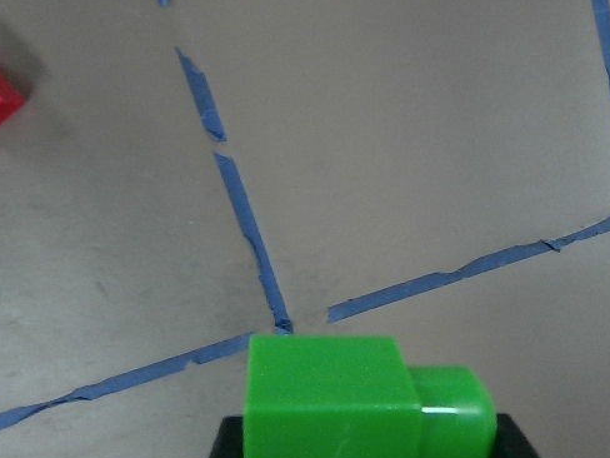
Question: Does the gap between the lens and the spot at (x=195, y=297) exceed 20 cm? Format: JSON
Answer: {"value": true}

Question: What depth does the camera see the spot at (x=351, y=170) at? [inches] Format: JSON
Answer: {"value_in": 13.5}

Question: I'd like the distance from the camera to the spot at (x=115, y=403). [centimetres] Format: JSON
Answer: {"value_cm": 35.6}

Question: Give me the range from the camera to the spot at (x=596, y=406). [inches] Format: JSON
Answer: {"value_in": 15.2}

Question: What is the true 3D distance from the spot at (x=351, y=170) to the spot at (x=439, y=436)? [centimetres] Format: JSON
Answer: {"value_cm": 23.1}

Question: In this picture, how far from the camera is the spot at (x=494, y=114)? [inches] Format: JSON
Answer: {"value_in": 13.5}

